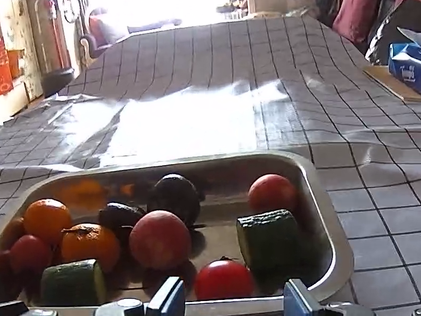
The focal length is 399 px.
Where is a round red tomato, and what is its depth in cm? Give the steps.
Location: (224, 279)
Edge pixels: (196, 279), (252, 279)
Size in the image = 252 - 196 = 56 px
Real size: about 3.2 cm
Distance from the camera = focal length * real size / size in the image = 399 * 3.2 / 56 = 22.8 cm
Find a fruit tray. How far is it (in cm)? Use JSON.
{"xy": [325, 201], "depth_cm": 26.3}
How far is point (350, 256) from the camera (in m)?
0.214
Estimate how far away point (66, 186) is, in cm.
33.3
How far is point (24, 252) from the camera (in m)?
0.252
